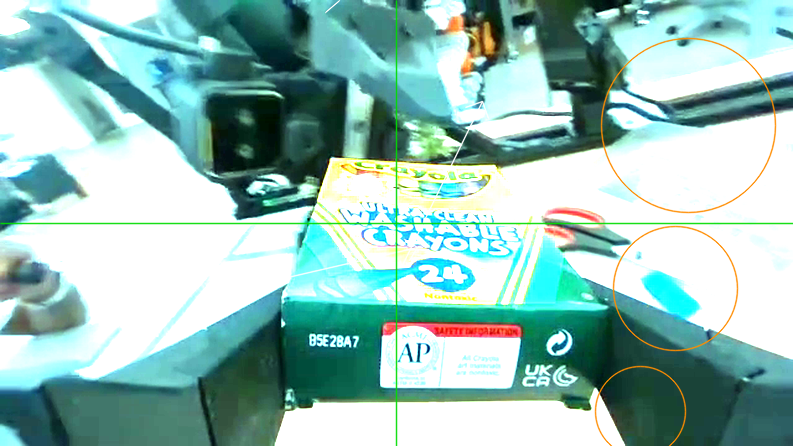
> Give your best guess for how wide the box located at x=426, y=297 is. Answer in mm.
69 mm.
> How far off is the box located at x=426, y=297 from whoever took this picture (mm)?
85 mm.
